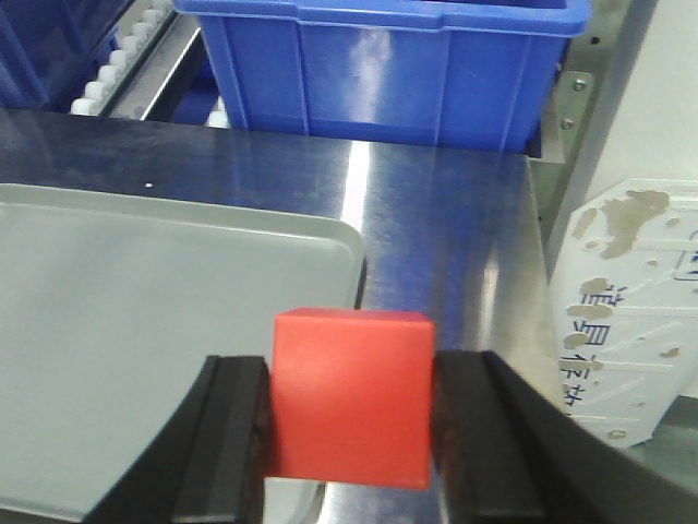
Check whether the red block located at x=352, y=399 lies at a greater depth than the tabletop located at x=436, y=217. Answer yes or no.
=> no
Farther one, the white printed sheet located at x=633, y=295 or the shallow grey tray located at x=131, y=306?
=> It would be the white printed sheet.
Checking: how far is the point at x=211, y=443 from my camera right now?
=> 8.7 centimeters or so.
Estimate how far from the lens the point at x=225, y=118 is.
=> The point at x=225, y=118 sits about 62.9 centimeters away.
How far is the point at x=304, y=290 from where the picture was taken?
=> 39.6 centimeters or so.
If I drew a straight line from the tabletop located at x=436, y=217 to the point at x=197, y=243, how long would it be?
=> Just about 20.2 centimeters.
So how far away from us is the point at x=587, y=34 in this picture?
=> Roughly 58.8 centimeters.
